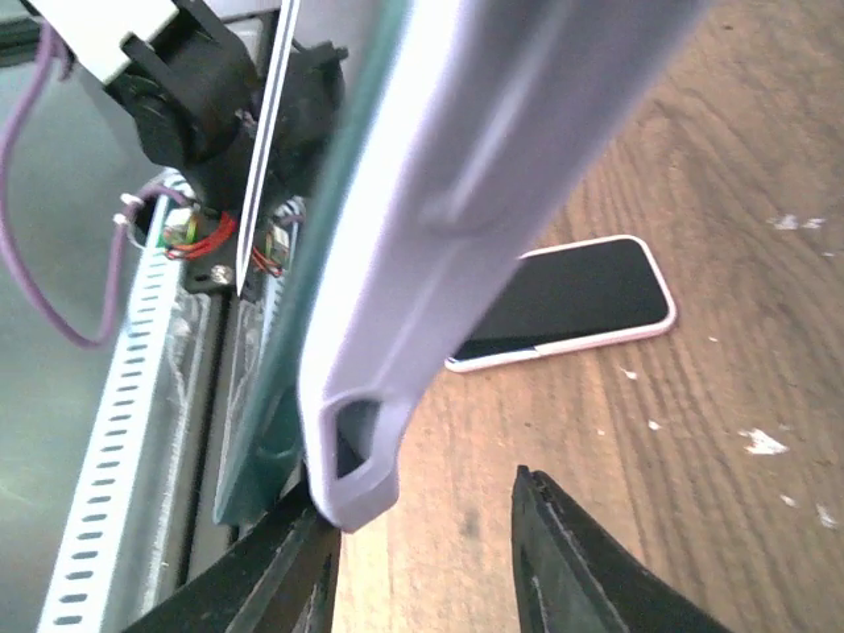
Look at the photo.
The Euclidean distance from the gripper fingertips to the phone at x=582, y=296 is 267 mm.
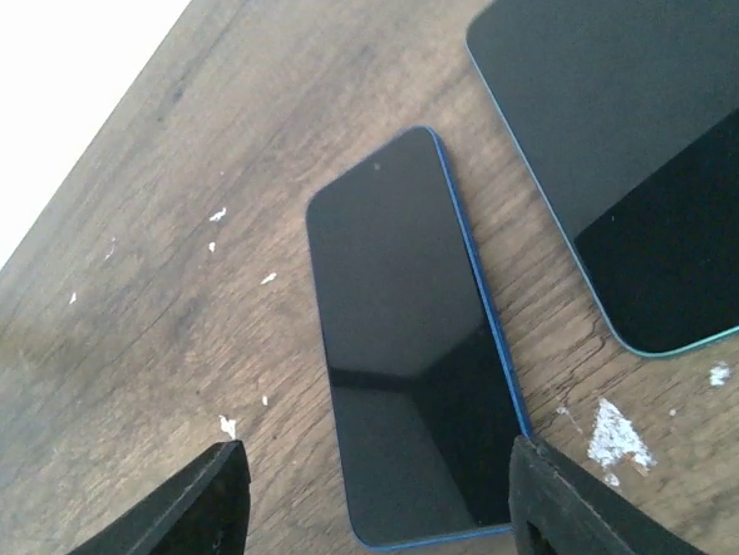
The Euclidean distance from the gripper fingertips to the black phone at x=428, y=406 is 70 mm.
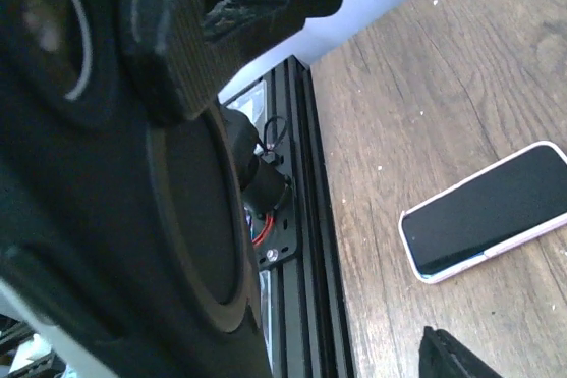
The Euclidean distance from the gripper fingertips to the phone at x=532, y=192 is 287 mm.
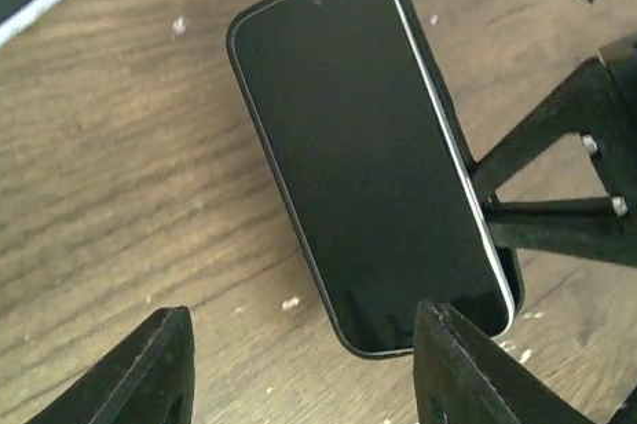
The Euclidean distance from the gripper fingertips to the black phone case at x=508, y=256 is 132 mm.
